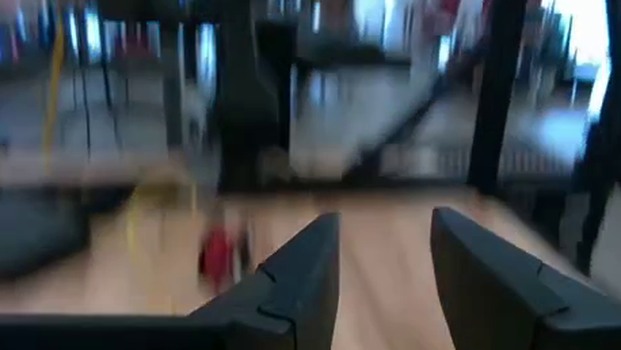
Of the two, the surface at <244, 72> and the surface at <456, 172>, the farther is the surface at <456, 172>.
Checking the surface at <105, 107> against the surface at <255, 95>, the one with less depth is the surface at <255, 95>.
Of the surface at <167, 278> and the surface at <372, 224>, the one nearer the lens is the surface at <167, 278>.
